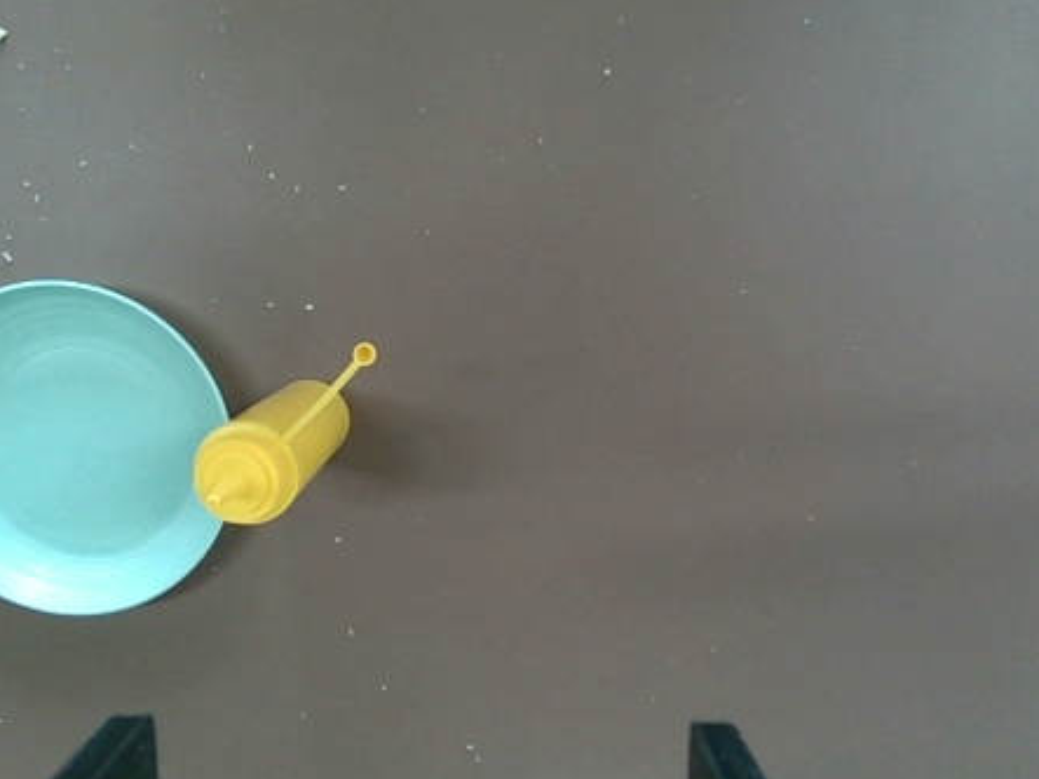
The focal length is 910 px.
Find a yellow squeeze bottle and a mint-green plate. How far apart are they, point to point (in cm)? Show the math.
Yellow squeeze bottle: pixel (254, 465), depth ~ 39.0 cm
Mint-green plate: pixel (55, 407), depth ~ 53.9 cm
Offset across the image ~ 16.0 cm
Depth offset = 53.9 - 39.0 = 14.9 cm
Straight-line distance = sqrt(offset across the image**2 + depth offset**2) = sqrt(16.0**2 + 14.9**2) = 21.9 cm
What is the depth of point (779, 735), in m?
0.577
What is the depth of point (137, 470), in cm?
54.5
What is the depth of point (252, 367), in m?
0.538
